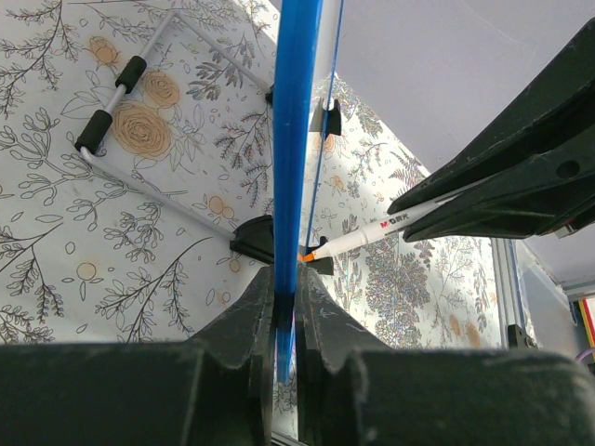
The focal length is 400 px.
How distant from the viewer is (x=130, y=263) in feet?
0.69

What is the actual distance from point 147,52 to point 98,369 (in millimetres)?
282

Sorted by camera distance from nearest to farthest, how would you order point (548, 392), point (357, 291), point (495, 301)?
point (548, 392) → point (357, 291) → point (495, 301)

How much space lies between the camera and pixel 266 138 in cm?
32.5

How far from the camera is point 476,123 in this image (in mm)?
537

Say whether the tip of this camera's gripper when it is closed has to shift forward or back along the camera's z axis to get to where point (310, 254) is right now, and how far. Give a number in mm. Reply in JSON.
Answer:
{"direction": "forward", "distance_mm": 64}

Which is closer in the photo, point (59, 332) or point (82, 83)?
point (59, 332)

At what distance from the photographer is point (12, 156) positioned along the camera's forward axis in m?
0.19

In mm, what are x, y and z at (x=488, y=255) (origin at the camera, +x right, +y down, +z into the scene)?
(273, 46, 570)

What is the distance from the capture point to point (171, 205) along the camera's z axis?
240 mm

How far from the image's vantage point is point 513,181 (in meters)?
0.18

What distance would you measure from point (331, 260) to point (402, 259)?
12.0cm

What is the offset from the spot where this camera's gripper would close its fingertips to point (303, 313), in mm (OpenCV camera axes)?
(4, 2, -52)

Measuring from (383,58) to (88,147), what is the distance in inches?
15.21

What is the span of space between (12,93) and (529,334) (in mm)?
622

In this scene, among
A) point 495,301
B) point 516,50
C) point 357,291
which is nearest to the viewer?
point 357,291

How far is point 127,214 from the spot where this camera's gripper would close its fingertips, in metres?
0.12

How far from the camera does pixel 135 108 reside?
248 millimetres

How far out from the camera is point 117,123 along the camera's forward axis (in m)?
0.24

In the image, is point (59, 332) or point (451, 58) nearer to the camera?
point (59, 332)

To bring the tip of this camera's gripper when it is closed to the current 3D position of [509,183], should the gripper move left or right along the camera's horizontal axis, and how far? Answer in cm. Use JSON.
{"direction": "right", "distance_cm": 10.1}

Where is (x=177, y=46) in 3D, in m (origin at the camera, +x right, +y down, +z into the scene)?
(-0.088, -0.129, 0.292)

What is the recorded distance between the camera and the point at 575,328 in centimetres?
72.3

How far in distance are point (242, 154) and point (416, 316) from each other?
226 mm

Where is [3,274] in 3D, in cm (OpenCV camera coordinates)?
(-12.8, 2.2, 17.1)

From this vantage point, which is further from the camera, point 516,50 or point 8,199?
point 516,50

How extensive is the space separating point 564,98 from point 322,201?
0.20 meters
